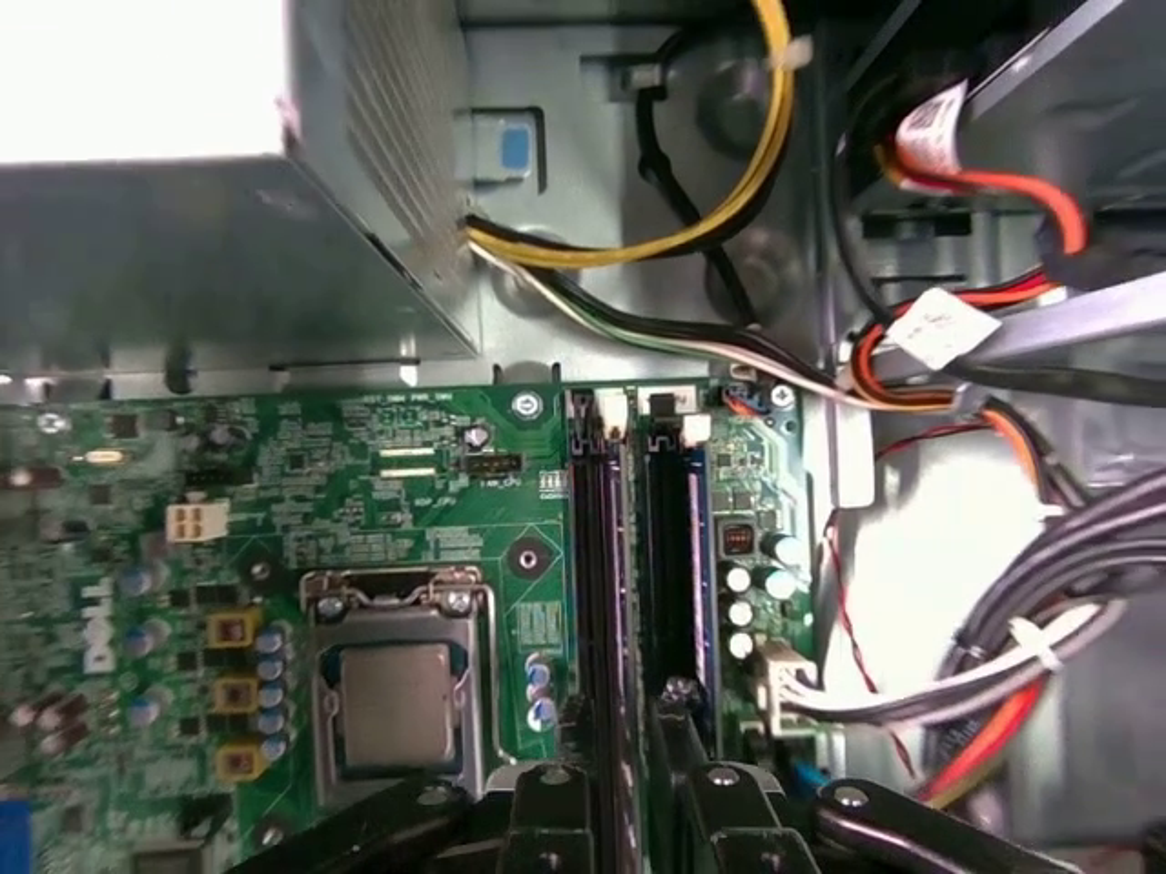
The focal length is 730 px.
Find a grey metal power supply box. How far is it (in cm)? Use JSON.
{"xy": [199, 239], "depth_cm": 8.6}
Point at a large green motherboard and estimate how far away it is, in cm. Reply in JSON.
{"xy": [418, 492], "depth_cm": 20.4}
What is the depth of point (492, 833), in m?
0.099
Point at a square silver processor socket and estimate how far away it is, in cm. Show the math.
Position in the image: (392, 701)
Edge pixels: (396, 645), (396, 769)
Size in the image = 769 - 645 = 124 px
Physical size ≈ 3.4 cm
Distance from the camera = focal length * physical size / size in the image = 730 * 3.4 / 124 = 20.0 cm
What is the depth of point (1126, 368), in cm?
14.6
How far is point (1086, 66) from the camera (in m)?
0.128
